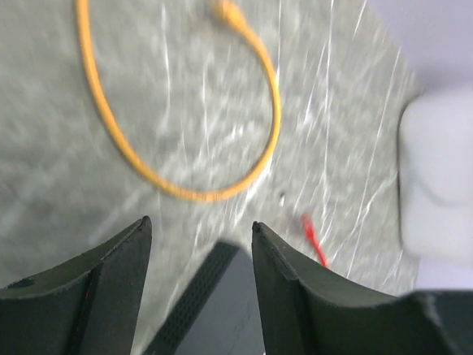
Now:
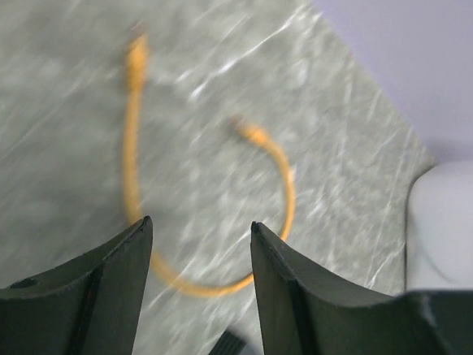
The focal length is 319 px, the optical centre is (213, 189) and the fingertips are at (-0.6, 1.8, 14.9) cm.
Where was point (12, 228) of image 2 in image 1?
out of view
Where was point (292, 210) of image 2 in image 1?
[279, 118]
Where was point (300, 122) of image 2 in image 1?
[281, 17]
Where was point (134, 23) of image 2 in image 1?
out of view
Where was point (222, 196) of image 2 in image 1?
[199, 89]
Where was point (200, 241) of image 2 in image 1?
[180, 137]
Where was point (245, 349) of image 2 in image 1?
[238, 255]
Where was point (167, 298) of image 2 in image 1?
[147, 197]
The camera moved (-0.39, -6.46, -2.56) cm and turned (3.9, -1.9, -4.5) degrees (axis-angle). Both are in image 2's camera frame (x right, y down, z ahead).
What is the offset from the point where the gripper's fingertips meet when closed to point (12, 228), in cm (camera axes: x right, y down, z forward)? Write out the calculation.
Match in image 1: out of view, so can't triangulate
Estimated depth ~ 16.6 cm
Right of the camera ~ -10.6 cm
Down from the camera ~ 2.1 cm
From the fingertips = (right, down, depth) - fingertips = (-10.6, 2.1, 16.6) - (-0.6, 1.8, 14.9) = (-10.0, 0.3, 1.7) cm
Would the fingertips close on that exact spot? no
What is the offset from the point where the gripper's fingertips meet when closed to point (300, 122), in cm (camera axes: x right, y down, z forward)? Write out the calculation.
Match in image 1: (281, 17)
Lens distortion: small
Corrected for the turn = (281, 17) rotated by (-3.9, 1.9, 4.5) degrees = (302, 49)
Parallax in y = 49 - 122 = -73 px
Pixels from centre = 49 - 189 = -140 px
Depth = (focal length * move down - pixels from centre * move ahead) / parallax = (319 * (-6.46) - (-140) * (-2.56)) / (-73) = (-2060.74 - 358.4) / (-73) = -2419.14 / (-73) = 33.1 cm
Right of the camera = (x - centre x) * depth / focal length = (300 - 213) * 33.1 / 319 = 9.0 cm
Down from the camera = (y - centre y) * depth / focal length = (122 - 189) * 33.1 / 319 = -7.0 cm
From the fingertips = (right, down, depth) - fingertips = (9.0, -7.0, 33.1) - (-0.6, 1.8, 14.9) = (9.6, -8.8, 18.2) cm
Would the fingertips close on that exact spot? no
